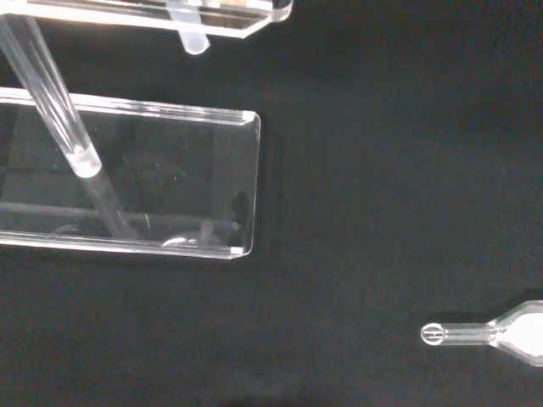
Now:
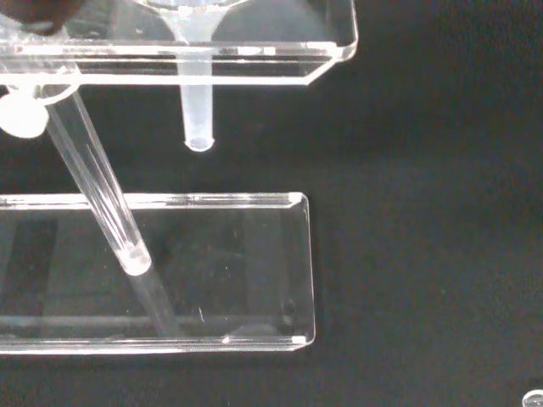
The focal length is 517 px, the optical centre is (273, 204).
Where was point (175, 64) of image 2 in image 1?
[121, 5]
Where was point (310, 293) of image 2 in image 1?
[251, 210]
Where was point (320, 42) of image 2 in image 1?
[258, 1]
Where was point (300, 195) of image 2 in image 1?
[253, 114]
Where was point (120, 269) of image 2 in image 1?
[70, 170]
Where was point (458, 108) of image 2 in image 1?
[418, 41]
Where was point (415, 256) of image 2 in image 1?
[352, 184]
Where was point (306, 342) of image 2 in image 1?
[243, 253]
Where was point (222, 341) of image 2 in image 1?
[166, 245]
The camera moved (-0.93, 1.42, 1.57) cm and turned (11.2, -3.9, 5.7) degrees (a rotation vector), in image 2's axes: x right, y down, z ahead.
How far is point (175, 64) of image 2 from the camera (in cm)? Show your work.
Match in image 1: (121, 5)
Lens distortion: small
With the camera's turn undone = (121, 5) rotated by (-11.2, 3.9, -5.7) degrees = (152, 130)
Parallax in y = 130 - 64 = 66 px
Pixels from centre = 130 - 204 = -74 px
Depth = (focal length × move down - pixels from centre × move ahead) / parallax = (517 × 1.42 - (-74) × 1.57) / 66 = (734.14 - (-116.18)) / 66 = 850.32 / 66 = 12.9 cm
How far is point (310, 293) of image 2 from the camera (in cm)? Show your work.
Match in image 1: (251, 210)
Lens distortion: small
With the camera's turn undone = (251, 210) rotated by (-11.2, 3.9, -5.7) degrees = (292, 313)
Parallax in y = 313 - 293 = 20 px
Pixels from centre = 313 - 204 = 109 px
Depth = (focal length × move down - pixels from centre × move ahead) / parallax = (517 × 1.42 - 109 × 1.57) / 20 = (734.14 - 171.13) / 20 = 563.01 / 20 = 28.2 cm
